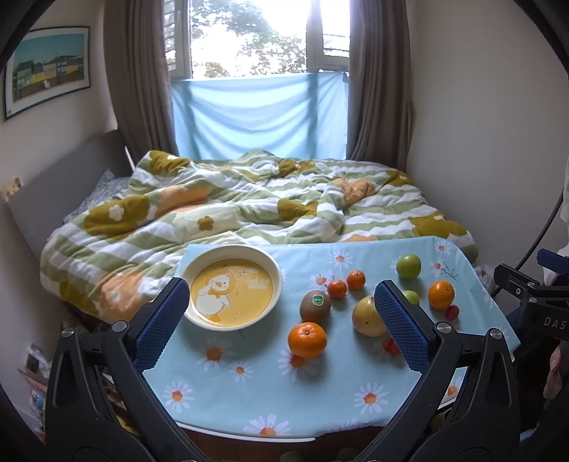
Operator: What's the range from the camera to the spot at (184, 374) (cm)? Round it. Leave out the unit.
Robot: 25
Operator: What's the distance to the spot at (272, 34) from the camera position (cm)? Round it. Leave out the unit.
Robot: 116
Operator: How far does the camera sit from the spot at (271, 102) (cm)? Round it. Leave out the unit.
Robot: 143
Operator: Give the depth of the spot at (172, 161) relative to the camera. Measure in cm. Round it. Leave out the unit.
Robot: 104
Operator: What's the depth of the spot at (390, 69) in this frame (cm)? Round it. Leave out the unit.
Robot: 108
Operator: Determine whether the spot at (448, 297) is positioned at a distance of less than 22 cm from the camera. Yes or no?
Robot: No.
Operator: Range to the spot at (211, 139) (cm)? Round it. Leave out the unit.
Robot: 155
